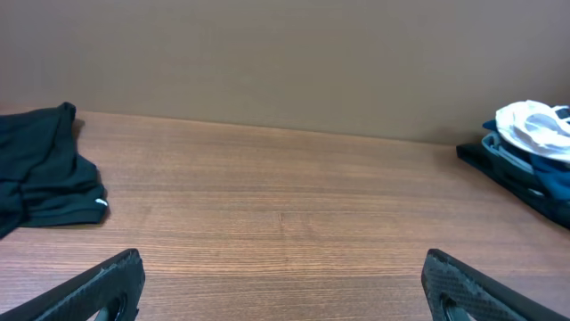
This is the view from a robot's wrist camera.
[request] depth of the black garment located at (52, 190)
Report lengths in m. Tell me briefly.
[reply] About 0.325 m.
[request] how far is the black garment located at (52, 190) off the gripper centerline, left or right? Report lengths in m. Tell me briefly.
[reply] From here, 0.265 m to the left.
